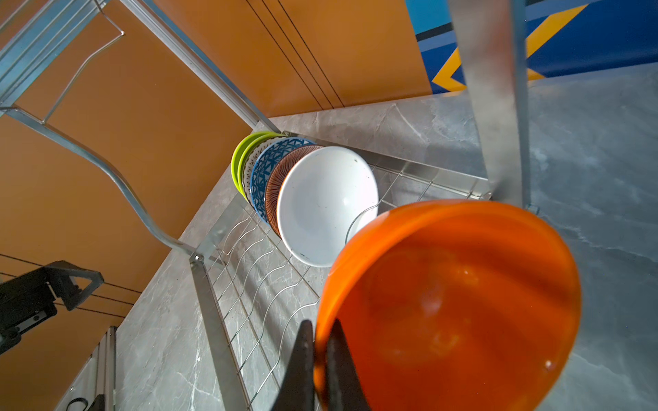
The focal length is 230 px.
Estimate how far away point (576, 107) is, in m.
0.229
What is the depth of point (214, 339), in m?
0.284
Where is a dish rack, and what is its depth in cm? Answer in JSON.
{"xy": [259, 291], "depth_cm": 36.9}
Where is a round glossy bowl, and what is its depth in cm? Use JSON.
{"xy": [451, 293], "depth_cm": 13.3}
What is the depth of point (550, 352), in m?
0.098
